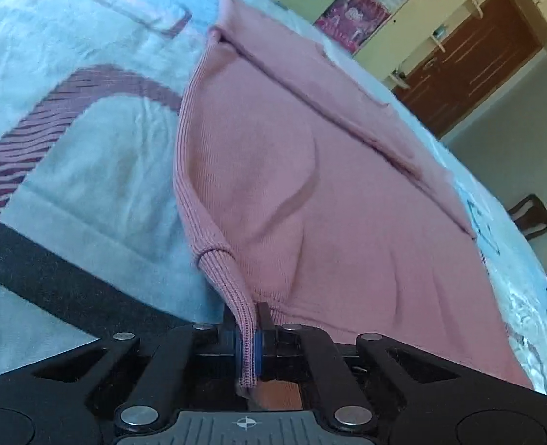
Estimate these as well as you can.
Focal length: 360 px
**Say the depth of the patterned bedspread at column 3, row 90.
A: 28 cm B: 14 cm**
B

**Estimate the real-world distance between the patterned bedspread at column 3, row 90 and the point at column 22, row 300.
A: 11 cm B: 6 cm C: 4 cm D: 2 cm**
A

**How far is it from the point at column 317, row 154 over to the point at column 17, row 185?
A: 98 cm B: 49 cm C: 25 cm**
C

